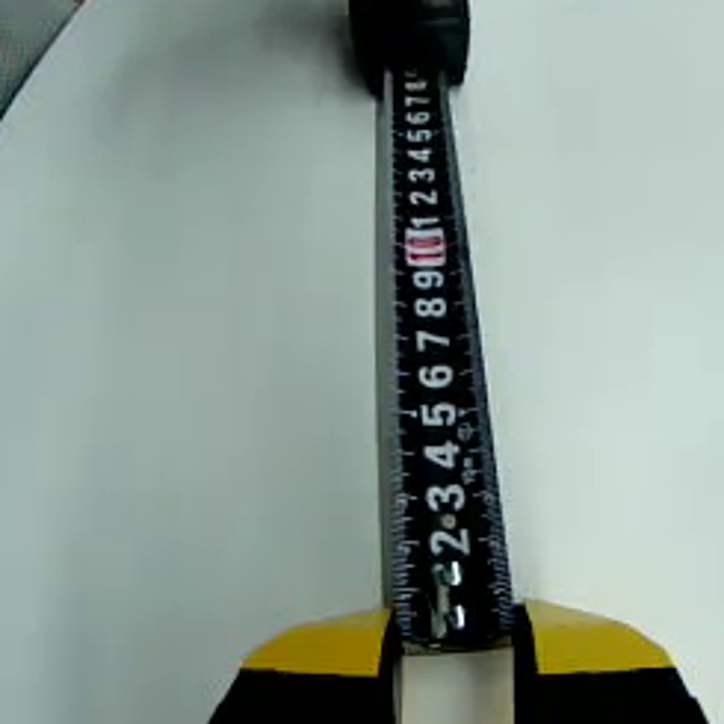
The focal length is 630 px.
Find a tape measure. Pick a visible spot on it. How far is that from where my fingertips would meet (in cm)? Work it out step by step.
Where the fingertips would meet: at (458, 604), depth ≈ 12.5 cm
Tape measure: at (453, 598), depth ≈ 11.2 cm
Forward = object depth - fingertip depth = 11.2 - 12.5 = -1.3 cm
Right of the fingertips ≈ -0.1 cm
Down from the fingertips ≈ -0.8 cm
Straight-line distance = sqrt(forward^2 + right^2 + down^2) = sqrt((-1.3)^2 + (-0.1)^2 + (-0.8)^2) = 1.5 cm
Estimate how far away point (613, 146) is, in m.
0.207
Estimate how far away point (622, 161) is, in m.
0.203
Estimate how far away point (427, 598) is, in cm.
11.2
